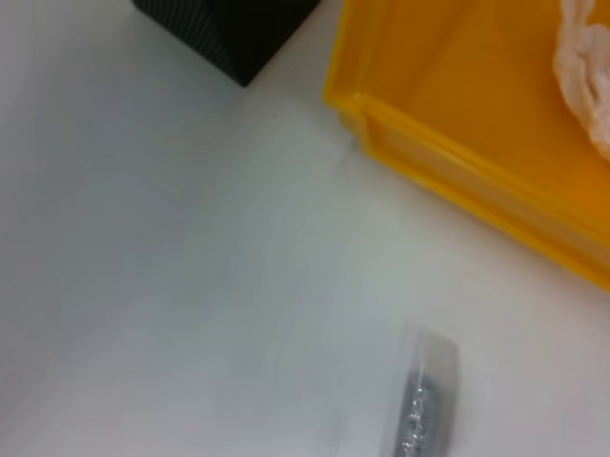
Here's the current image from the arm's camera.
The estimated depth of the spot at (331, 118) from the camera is 25.6 centimetres.
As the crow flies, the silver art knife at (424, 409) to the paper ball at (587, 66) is 14.7 centimetres.
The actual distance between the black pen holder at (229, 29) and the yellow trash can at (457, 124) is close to 10.2 centimetres.
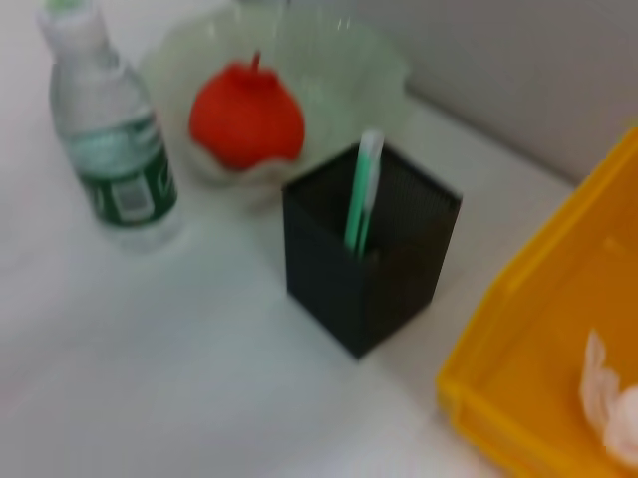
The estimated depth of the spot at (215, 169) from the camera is 43.4 centimetres.
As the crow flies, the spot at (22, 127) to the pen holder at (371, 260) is 36.7 centimetres.
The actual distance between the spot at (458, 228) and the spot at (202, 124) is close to 20.6 centimetres.
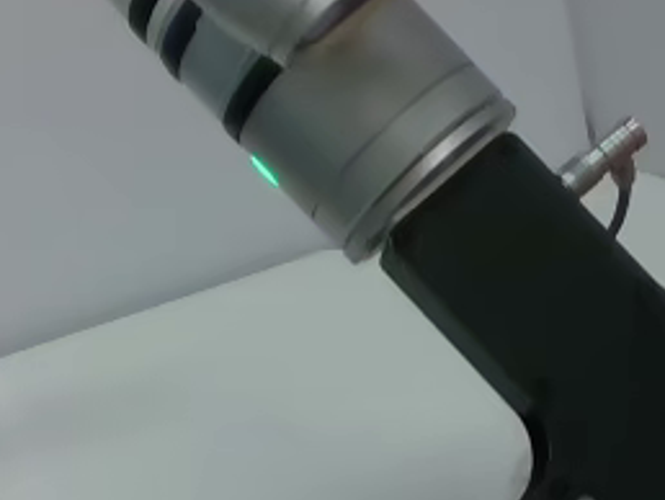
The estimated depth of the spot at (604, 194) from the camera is 92.6 centimetres.
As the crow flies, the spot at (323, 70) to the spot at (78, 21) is 52.3 centimetres.
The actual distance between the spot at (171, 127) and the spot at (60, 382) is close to 17.2 centimetres.
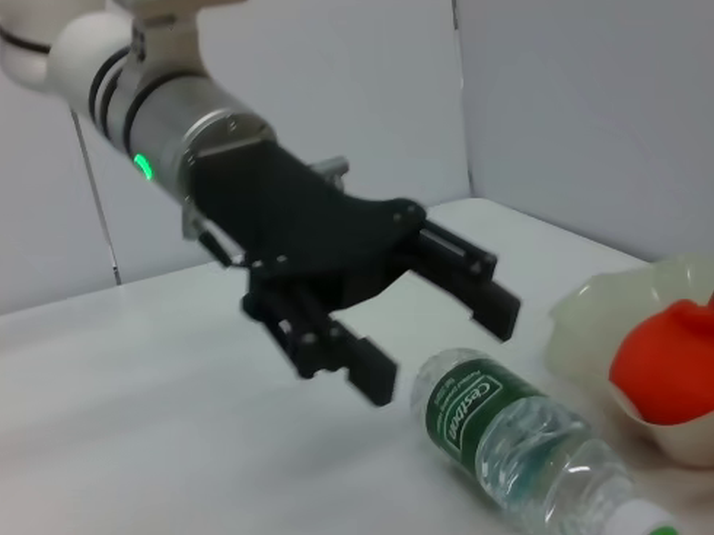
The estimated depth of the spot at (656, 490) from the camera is 45.7 centimetres.
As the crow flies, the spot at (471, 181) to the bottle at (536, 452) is 62.9 centimetres.
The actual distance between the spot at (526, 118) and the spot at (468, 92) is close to 11.0 centimetres.
